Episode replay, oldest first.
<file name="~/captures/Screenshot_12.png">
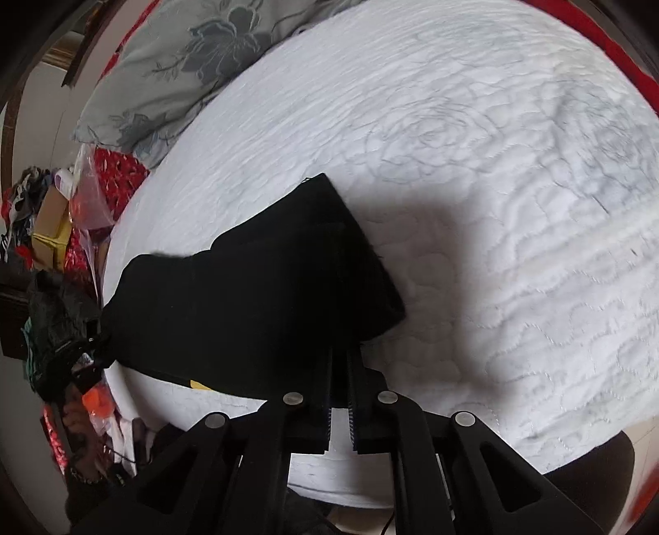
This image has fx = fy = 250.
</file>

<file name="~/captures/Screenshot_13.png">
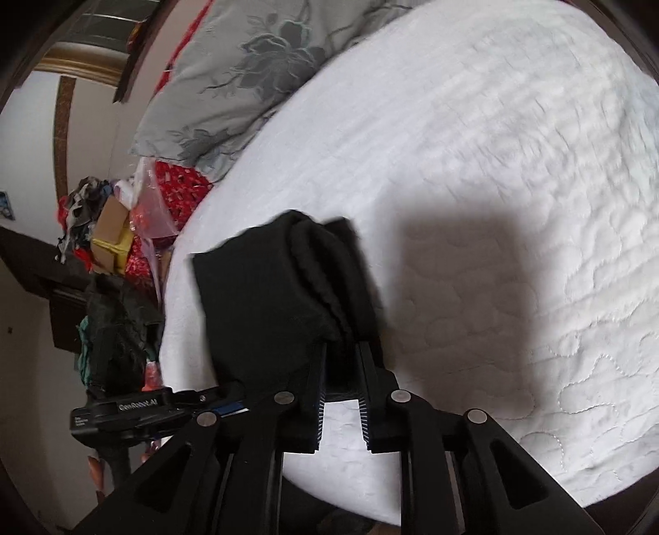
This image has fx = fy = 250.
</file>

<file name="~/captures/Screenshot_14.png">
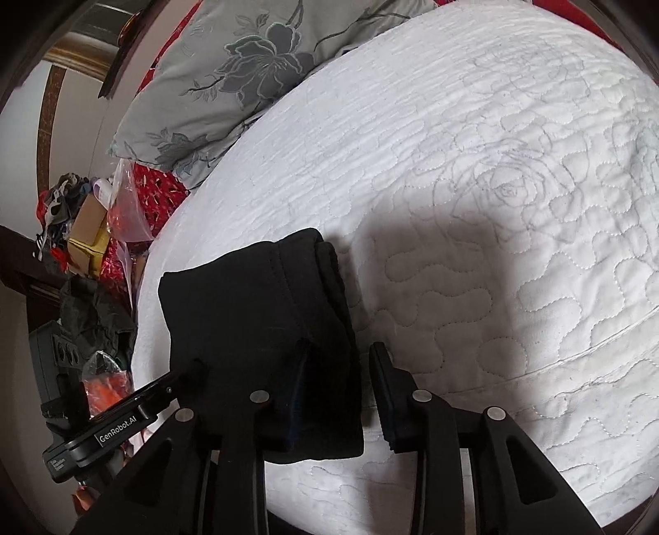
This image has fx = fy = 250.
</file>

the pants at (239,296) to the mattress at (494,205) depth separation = 5.6cm
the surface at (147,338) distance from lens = 40.7cm
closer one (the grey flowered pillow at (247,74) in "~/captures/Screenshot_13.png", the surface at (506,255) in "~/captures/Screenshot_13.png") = the surface at (506,255) in "~/captures/Screenshot_13.png"
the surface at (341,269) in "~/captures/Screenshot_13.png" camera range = 13.7cm
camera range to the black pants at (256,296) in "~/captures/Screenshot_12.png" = 15.8cm
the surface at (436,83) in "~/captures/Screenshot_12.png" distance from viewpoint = 12.3cm
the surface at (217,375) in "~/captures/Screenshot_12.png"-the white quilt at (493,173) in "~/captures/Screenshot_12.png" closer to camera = the white quilt at (493,173) in "~/captures/Screenshot_12.png"
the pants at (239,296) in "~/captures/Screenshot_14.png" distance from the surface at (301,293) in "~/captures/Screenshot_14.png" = 5.3cm
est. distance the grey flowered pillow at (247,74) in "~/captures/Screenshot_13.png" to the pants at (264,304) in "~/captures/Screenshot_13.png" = 40.3cm
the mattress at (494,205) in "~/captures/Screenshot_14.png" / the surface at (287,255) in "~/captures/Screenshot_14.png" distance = 11.2cm
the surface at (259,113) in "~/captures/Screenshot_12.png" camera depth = 21.4cm
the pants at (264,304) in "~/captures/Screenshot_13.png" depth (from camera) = 14.2cm
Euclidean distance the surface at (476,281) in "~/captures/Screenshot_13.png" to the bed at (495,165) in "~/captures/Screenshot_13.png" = 6.6cm
